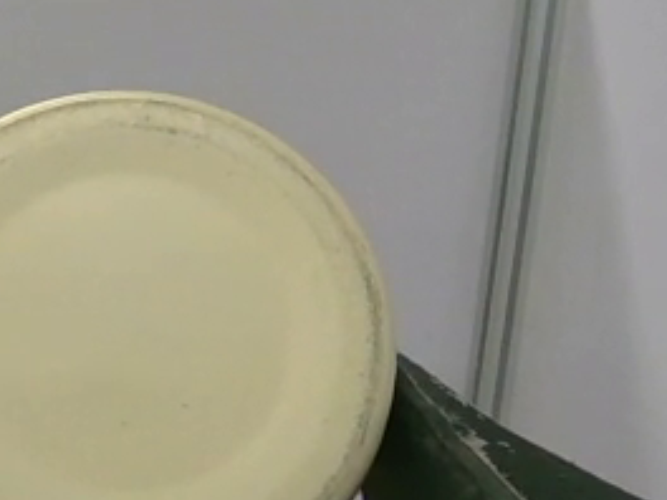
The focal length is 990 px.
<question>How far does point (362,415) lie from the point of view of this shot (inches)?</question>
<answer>4.8 in or so.</answer>
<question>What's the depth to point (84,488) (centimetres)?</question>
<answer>Maybe 11.2 cm.</answer>
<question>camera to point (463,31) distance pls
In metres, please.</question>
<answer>Close to 0.888 m.</answer>
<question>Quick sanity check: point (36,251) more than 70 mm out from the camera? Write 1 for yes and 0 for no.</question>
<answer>1</answer>
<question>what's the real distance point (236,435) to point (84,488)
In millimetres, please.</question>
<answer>approx 19 mm</answer>
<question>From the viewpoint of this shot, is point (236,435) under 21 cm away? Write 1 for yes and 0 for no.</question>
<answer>1</answer>
